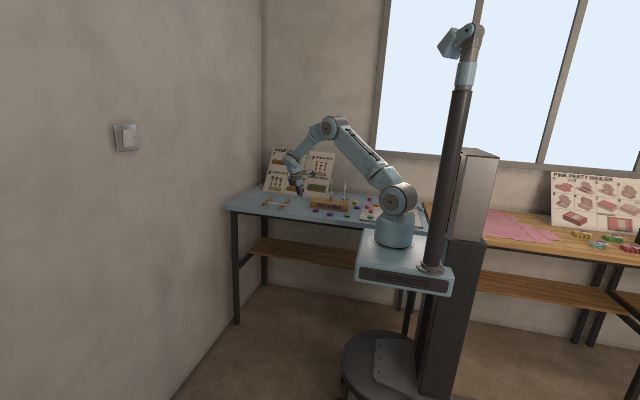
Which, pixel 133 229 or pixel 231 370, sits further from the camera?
pixel 231 370

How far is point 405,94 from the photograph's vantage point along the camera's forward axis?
5.733 ft

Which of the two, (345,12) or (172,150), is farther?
(345,12)

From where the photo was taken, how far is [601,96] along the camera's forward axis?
1545mm

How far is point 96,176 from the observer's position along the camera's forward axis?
89.6 centimetres

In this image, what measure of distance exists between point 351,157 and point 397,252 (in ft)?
1.34

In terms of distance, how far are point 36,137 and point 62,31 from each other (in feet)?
0.92

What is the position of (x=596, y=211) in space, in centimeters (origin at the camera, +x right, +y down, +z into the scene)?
(144.7, 6.0, 156.3)

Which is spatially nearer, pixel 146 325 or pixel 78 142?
pixel 78 142

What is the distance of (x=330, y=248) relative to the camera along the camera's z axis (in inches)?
80.45

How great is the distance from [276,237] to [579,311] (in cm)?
202.1

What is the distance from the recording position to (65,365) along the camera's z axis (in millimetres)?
871

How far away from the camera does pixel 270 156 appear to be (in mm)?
2050

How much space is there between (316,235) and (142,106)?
1376 mm

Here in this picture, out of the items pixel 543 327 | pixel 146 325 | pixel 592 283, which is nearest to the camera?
pixel 146 325

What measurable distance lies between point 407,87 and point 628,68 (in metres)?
1.06

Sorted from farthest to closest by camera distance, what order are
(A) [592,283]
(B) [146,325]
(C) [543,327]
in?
(C) [543,327] → (A) [592,283] → (B) [146,325]

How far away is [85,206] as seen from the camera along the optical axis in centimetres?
87.3

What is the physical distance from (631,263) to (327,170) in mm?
1452

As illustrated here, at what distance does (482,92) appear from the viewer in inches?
65.28

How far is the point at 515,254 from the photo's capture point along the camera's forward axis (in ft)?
6.12

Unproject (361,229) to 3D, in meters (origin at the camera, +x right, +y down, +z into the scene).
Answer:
(0.210, 0.150, 1.514)

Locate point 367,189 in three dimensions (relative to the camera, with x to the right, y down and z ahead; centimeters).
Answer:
(31.2, -6.9, 196.2)
